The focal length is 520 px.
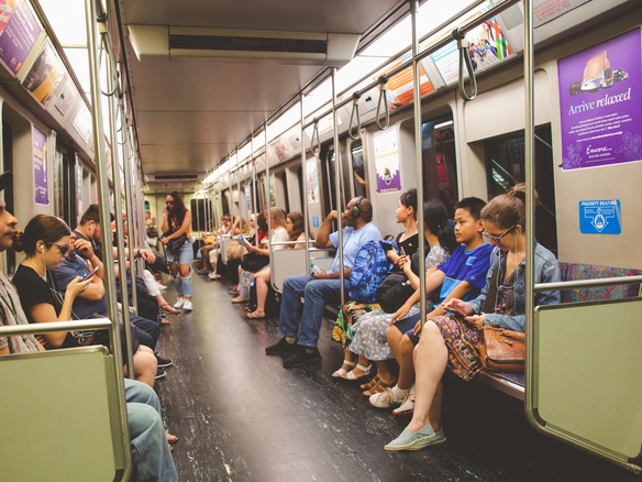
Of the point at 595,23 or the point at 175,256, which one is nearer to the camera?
the point at 595,23

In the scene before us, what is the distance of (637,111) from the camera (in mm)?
2769

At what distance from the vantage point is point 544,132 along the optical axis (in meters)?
3.73

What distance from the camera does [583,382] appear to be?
2270 mm

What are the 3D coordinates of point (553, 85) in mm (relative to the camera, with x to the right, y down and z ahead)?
(1478, -990, 3351)

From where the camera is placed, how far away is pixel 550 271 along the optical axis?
282 centimetres

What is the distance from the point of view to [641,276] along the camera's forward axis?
2348 millimetres

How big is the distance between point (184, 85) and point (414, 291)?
3.02m

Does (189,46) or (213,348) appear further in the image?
(213,348)

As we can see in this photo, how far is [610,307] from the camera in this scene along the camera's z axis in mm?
2282

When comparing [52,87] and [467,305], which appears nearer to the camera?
[467,305]

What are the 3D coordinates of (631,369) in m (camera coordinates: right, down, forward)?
(1.39, 0.58, 2.37)

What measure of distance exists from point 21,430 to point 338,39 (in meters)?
3.31

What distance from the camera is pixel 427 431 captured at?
9.88 feet

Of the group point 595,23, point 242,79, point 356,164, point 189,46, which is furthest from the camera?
point 356,164

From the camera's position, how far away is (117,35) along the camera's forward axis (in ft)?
11.4

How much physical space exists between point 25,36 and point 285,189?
318 inches

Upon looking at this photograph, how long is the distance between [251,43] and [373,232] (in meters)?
2.06

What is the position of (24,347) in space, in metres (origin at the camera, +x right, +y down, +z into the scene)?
(-1.22, 0.44, 2.13)

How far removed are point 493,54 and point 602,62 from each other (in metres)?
0.89

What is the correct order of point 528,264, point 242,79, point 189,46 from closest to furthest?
1. point 528,264
2. point 189,46
3. point 242,79

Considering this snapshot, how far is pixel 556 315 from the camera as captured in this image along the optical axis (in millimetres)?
2162

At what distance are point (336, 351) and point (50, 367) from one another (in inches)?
148
